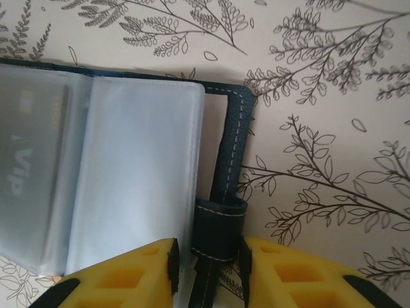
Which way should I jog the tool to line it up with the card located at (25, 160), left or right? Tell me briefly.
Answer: I'd say left.
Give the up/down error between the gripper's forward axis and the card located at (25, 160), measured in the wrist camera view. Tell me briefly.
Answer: Offset is 18mm up.
